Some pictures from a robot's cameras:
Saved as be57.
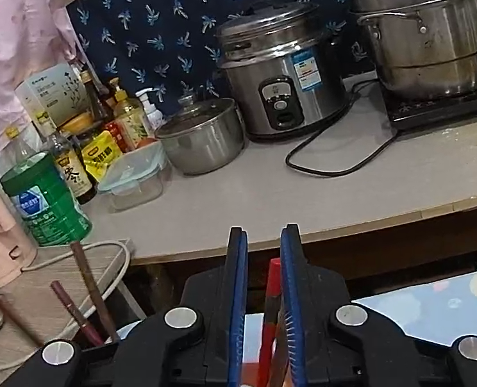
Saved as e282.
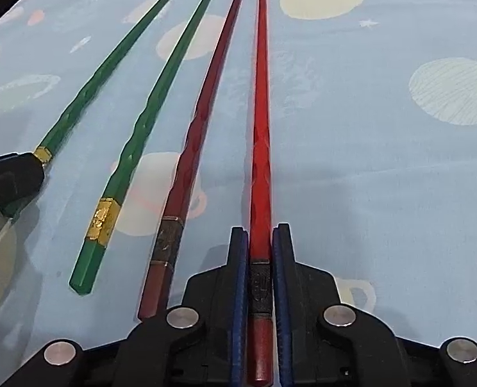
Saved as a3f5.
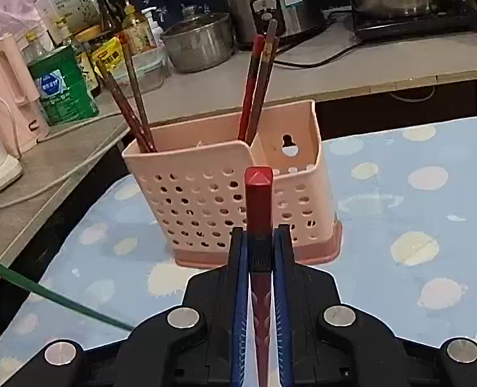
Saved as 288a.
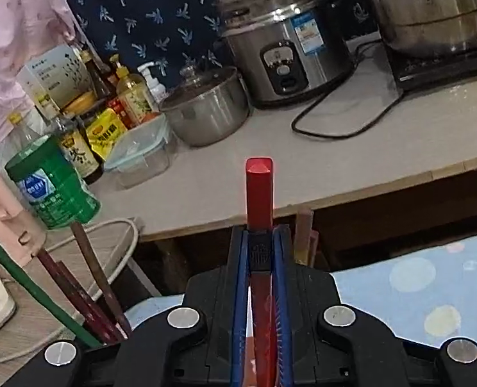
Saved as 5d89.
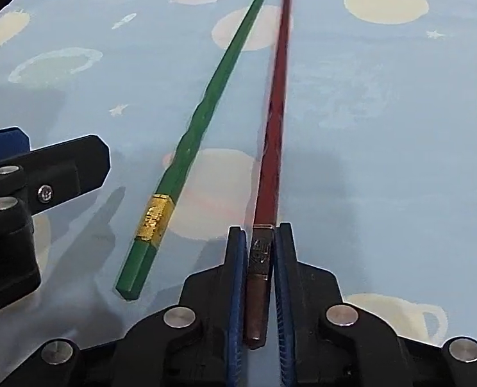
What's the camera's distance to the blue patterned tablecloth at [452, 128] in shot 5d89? About 0.145 m
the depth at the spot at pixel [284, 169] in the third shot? About 0.397 m
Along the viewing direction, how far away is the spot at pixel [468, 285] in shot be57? About 0.371 m
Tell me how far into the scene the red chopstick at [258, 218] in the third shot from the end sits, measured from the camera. About 0.110 m
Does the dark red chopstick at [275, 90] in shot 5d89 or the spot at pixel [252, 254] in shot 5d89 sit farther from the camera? The dark red chopstick at [275, 90] in shot 5d89
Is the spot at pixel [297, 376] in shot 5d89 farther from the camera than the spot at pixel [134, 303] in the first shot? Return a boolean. False
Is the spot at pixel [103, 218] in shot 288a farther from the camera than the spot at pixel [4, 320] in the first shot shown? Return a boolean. True
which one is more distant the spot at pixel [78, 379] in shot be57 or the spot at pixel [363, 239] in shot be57 The spot at pixel [363, 239] in shot be57
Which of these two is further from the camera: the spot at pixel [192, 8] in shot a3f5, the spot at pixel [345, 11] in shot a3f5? The spot at pixel [345, 11] in shot a3f5
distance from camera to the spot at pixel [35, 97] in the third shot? About 0.719 m
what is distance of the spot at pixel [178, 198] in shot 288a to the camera About 0.688 m
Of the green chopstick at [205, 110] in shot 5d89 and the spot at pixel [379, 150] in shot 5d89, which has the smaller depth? The spot at pixel [379, 150] in shot 5d89
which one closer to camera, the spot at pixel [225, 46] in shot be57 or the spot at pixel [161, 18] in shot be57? The spot at pixel [225, 46] in shot be57
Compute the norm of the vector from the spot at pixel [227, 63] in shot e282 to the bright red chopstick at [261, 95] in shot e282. About 0.038 m
